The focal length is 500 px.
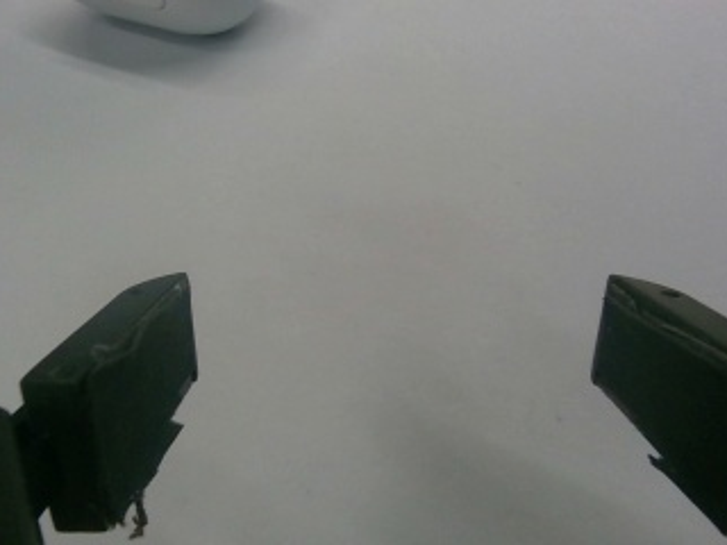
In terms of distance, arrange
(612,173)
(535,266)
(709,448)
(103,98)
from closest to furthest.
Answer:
(709,448), (535,266), (612,173), (103,98)

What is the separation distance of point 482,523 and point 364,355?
58 mm

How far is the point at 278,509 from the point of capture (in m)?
0.135

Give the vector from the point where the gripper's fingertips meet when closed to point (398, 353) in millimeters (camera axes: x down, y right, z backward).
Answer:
(20, 5, -49)

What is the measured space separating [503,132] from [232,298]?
13.8 cm

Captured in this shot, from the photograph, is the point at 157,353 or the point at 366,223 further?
the point at 366,223

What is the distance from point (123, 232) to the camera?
0.190 metres

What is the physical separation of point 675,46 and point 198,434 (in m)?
0.295

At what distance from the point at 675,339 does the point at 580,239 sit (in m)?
0.119

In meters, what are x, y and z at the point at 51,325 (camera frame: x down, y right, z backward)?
(0.018, -0.108, -0.167)

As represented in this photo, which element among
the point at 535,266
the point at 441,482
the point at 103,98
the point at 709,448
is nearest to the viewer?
the point at 709,448

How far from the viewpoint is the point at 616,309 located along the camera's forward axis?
0.288 feet

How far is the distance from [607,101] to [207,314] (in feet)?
0.671

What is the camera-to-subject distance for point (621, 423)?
14.8 cm

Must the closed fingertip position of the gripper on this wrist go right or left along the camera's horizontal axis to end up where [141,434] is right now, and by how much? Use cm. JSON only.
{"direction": "left", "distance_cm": 4.0}

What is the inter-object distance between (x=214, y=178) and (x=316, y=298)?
0.076 m

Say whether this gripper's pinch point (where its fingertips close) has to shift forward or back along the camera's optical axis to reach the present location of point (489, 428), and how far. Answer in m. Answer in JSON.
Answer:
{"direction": "forward", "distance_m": 0.035}

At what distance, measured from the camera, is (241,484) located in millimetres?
138

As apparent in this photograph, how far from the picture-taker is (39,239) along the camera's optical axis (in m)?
0.189

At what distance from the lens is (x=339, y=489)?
138mm

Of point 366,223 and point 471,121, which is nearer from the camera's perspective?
point 366,223

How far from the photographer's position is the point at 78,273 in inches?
7.07

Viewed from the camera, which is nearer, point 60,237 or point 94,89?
point 60,237

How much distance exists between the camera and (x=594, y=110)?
231 mm

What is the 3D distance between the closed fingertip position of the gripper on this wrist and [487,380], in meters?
0.061

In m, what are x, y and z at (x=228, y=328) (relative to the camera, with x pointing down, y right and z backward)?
(0.019, -0.046, -0.166)

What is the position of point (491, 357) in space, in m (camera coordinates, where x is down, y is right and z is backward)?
(0.027, 0.041, -0.160)
